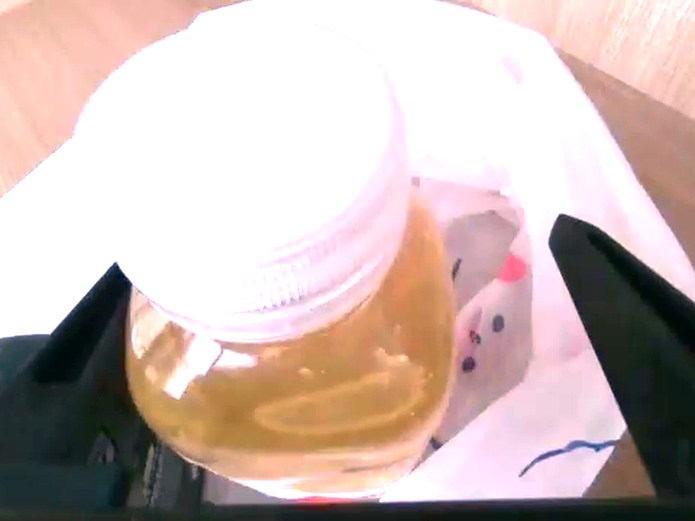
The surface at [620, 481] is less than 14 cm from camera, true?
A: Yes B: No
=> B
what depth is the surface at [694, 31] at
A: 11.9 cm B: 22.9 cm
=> B
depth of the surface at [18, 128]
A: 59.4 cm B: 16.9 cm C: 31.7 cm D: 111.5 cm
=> C
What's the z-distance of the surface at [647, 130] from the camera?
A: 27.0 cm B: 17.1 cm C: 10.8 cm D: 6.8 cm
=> A
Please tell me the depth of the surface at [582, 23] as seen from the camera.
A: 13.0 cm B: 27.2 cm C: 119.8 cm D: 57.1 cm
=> B
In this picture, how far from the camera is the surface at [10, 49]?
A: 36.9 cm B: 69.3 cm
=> A
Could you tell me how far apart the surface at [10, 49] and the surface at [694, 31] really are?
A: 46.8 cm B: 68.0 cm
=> A
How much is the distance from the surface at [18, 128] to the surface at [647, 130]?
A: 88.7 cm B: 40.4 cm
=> B
